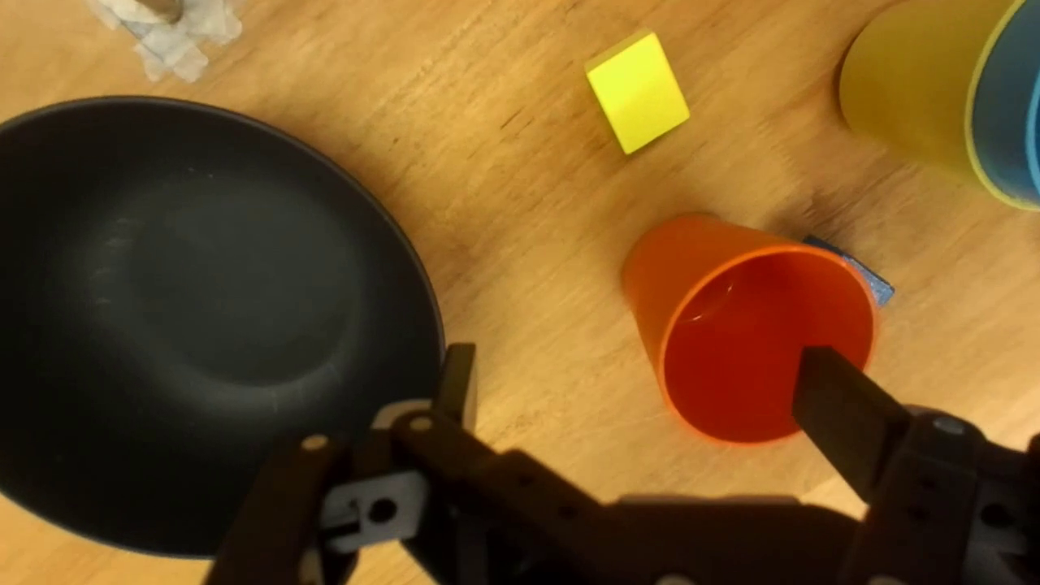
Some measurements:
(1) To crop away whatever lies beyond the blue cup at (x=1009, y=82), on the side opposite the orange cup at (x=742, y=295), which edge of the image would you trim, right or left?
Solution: Right.
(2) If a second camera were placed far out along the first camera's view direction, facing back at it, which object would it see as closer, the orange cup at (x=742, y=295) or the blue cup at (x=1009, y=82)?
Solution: The orange cup.
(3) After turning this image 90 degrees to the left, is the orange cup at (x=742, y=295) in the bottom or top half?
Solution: Top.
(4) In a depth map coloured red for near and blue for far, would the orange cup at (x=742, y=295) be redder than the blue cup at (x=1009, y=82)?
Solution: No.
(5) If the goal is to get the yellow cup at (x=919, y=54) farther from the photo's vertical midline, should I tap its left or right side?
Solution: Left.
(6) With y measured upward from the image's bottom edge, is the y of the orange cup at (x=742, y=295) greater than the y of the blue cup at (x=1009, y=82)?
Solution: No.
